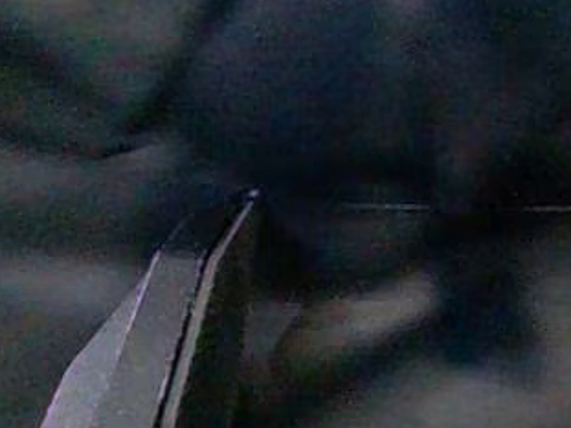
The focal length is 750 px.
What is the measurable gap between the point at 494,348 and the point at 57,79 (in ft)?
0.253

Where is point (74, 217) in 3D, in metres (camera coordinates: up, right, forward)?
(0.000, -0.031, 0.114)

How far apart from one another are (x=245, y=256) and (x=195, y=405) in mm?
20

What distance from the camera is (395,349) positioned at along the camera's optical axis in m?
0.114

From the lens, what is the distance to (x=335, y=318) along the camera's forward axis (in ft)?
0.380

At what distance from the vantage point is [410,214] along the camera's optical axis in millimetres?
119

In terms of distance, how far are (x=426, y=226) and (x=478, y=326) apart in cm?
1.7

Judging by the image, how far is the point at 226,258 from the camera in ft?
0.287

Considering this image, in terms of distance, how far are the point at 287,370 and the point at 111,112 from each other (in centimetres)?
4.7

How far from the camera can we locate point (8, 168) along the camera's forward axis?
117 millimetres

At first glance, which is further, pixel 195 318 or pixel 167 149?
pixel 167 149

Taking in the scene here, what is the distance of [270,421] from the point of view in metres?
0.110

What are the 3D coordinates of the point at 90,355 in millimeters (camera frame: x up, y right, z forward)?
(-14, -20, 81)

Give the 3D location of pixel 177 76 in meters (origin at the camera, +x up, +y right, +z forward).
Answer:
(0.021, -0.016, 0.113)

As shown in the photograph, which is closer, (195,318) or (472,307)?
(195,318)

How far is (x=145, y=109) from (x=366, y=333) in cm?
4.8

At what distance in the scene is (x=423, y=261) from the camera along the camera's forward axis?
11.9 centimetres

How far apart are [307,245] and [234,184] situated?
0.015 meters

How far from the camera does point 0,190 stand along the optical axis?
4.57 inches

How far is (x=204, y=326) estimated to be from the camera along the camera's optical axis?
8.2cm

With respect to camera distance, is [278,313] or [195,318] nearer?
[195,318]
